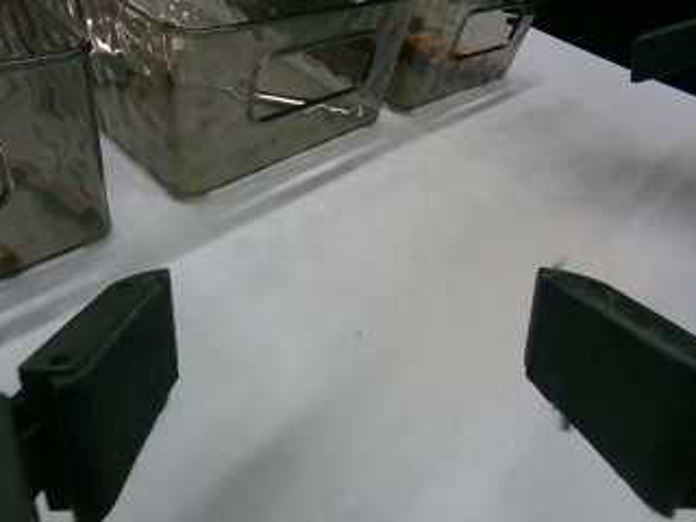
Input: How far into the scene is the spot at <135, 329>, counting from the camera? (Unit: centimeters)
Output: 7.6 centimetres
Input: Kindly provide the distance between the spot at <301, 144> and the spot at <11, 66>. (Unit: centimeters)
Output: 14.4 centimetres
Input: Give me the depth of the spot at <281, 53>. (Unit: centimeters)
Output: 19.4 centimetres
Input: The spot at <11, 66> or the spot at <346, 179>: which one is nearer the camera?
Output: the spot at <11, 66>
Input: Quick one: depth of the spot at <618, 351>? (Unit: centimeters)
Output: 7.4 centimetres
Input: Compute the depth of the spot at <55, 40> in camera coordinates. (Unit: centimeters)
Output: 15.1 centimetres
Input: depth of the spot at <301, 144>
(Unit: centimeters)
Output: 24.9 centimetres
